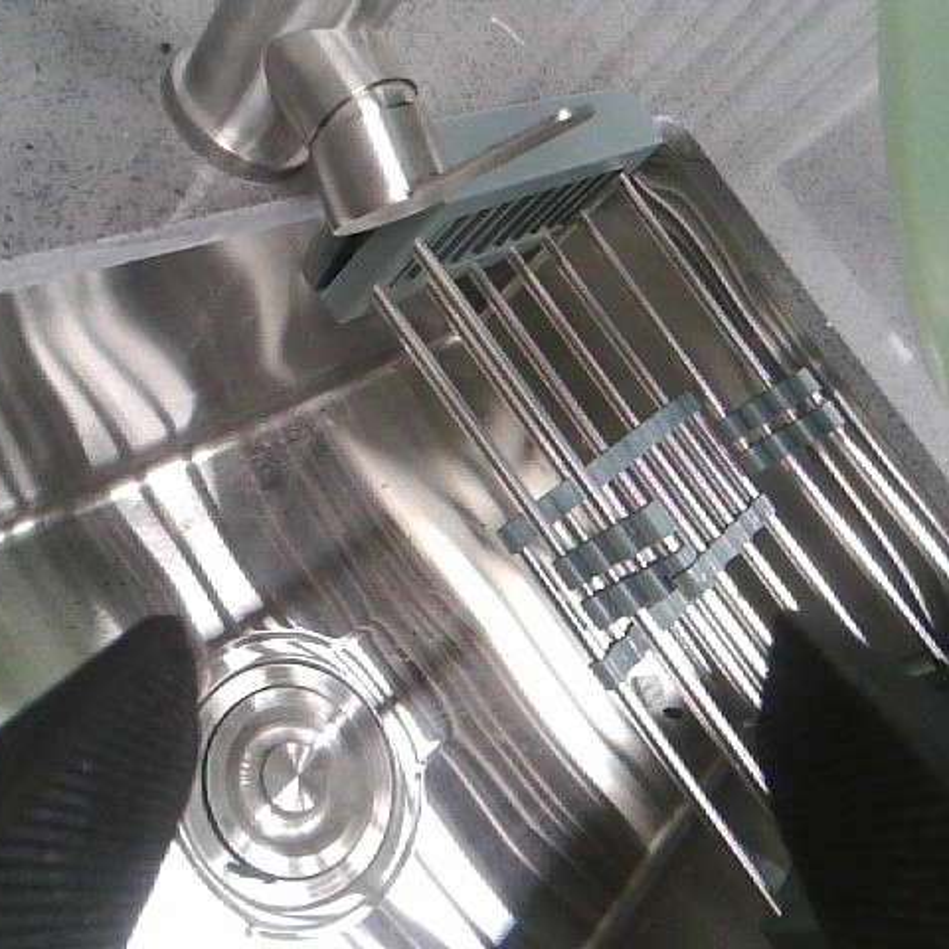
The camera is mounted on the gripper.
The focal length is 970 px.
Gripper needs to go left or right to reach the brushed metal tap located at (x=285, y=84)?

Left

Along the approach direction, how far must the gripper still advance to reach the brushed metal tap located at (x=285, y=84)? In centimetres, please.

Approximately 20.9 centimeters

